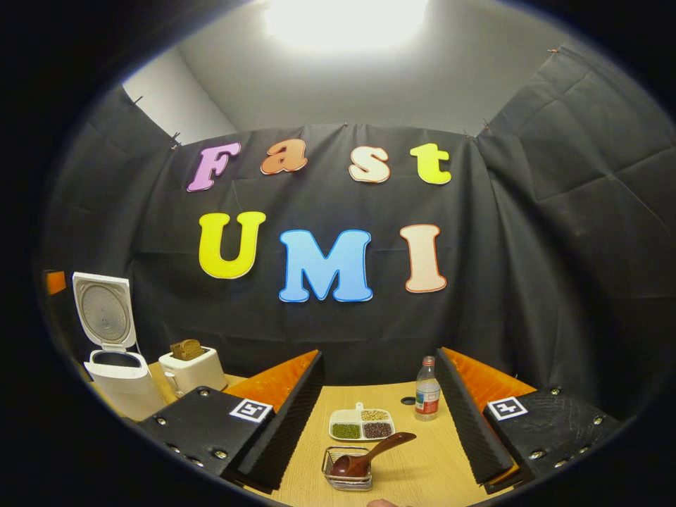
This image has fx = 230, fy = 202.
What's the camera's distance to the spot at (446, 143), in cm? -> The spot at (446, 143) has a depth from the camera of 98.3 cm.
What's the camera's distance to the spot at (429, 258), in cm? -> The spot at (429, 258) has a depth from the camera of 80.1 cm.
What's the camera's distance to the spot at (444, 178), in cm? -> The spot at (444, 178) has a depth from the camera of 90.8 cm.
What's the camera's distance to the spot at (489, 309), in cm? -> The spot at (489, 309) has a depth from the camera of 66.7 cm.
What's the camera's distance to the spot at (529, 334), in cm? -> The spot at (529, 334) has a depth from the camera of 49.0 cm.
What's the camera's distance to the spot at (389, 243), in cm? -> The spot at (389, 243) has a depth from the camera of 83.2 cm.
